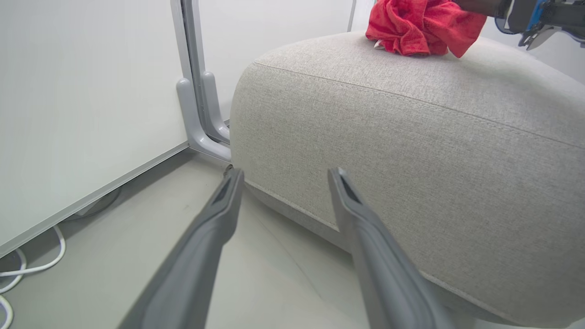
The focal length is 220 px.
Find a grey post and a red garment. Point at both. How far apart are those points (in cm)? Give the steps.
Grey post: at (199, 91), depth ≈ 59.7 cm
Red garment: at (420, 23), depth ≈ 29.9 cm
Offset across the image ≈ 42.5 cm
Depth offset = 59.7 − 29.9 = 29.8 cm
Total distance = √(offset across the image² + depth offset²) = √(42.5² + 29.8²) = 51.9 cm
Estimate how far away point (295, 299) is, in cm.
38.1
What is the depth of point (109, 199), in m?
0.51
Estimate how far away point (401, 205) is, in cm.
27.4
